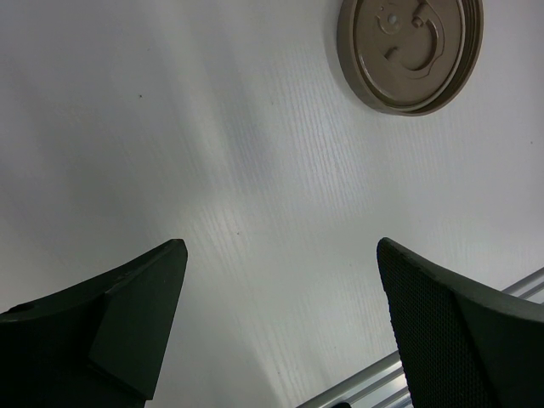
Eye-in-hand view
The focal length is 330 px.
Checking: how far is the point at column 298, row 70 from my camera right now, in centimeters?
22.9 cm

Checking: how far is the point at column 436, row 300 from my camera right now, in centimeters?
9.1 cm

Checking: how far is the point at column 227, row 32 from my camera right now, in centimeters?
20.8 cm

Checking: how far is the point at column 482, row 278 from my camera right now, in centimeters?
34.9 cm

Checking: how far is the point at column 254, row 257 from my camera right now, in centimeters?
25.4 cm

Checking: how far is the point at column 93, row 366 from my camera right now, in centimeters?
7.9 cm

